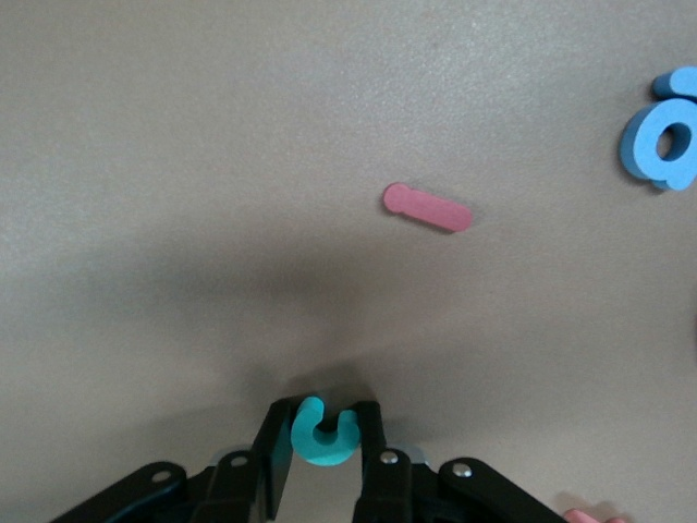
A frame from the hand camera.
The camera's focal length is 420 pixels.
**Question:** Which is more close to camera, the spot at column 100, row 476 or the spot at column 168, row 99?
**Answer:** the spot at column 168, row 99

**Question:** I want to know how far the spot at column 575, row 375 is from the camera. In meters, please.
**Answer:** about 0.153m

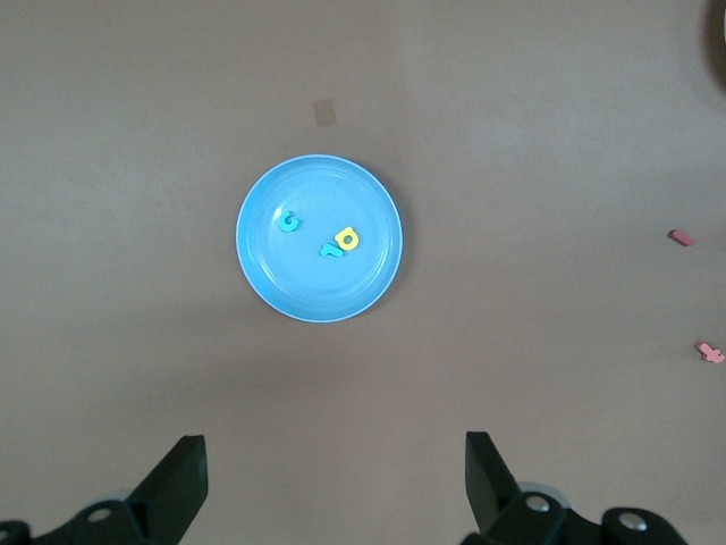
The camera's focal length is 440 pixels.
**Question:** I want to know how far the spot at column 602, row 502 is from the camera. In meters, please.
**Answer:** about 0.579m

